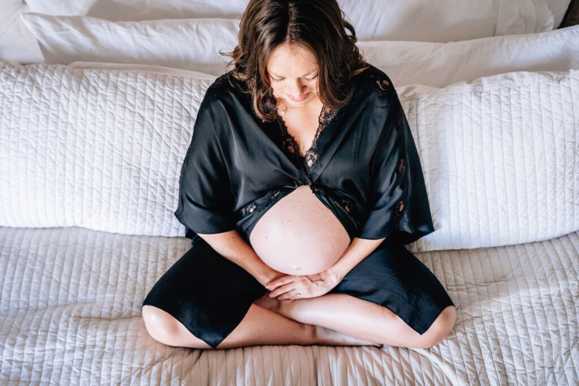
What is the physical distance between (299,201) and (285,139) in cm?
16

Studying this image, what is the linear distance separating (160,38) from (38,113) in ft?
1.49

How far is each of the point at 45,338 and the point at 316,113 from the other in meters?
0.89

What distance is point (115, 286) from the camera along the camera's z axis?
122 cm

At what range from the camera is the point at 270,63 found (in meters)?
0.91

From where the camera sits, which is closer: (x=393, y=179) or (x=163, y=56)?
(x=393, y=179)

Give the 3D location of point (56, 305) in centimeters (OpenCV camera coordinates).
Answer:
(-63, 31, 119)

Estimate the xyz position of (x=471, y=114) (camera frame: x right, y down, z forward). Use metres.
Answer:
(0.54, -0.23, 1.29)

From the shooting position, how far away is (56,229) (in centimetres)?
136

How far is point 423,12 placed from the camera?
1558mm

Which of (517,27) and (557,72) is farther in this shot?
(517,27)

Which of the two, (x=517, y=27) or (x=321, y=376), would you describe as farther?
(x=517, y=27)

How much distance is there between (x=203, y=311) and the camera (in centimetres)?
108

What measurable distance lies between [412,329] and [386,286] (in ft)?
0.40

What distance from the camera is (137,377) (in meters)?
1.03

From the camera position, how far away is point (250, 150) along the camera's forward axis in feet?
3.57

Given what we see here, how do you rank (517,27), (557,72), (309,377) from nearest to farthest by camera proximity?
(309,377) → (557,72) → (517,27)

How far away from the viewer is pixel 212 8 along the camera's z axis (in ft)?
5.18

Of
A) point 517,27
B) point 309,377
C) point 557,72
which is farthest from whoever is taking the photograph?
point 517,27

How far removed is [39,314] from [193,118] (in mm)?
687

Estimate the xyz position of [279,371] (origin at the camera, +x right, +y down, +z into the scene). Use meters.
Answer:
(-0.03, 0.44, 1.07)

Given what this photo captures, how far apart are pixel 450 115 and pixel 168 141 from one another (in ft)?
2.80

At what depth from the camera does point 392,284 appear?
115cm
